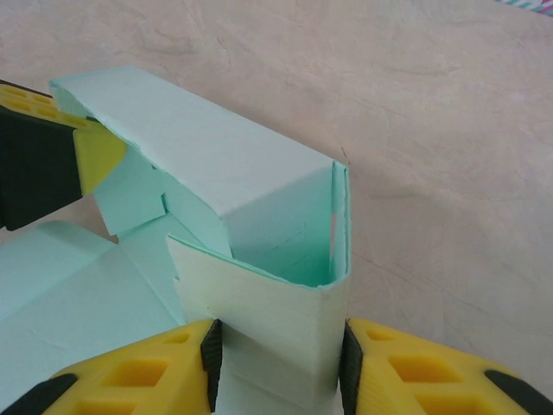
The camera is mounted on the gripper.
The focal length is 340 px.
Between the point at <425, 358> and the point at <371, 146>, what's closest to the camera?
point at <425, 358>
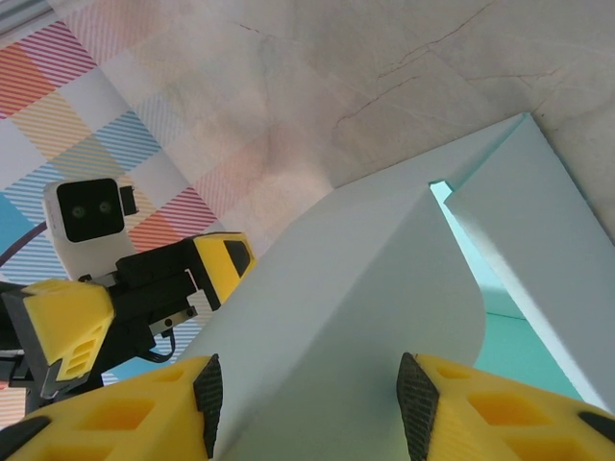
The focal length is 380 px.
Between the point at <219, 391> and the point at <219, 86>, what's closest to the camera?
point at <219, 391>
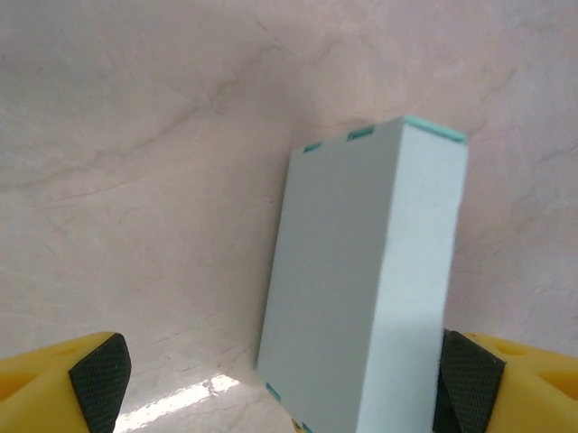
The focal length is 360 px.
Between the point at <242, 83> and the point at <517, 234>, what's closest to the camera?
point at <242, 83>
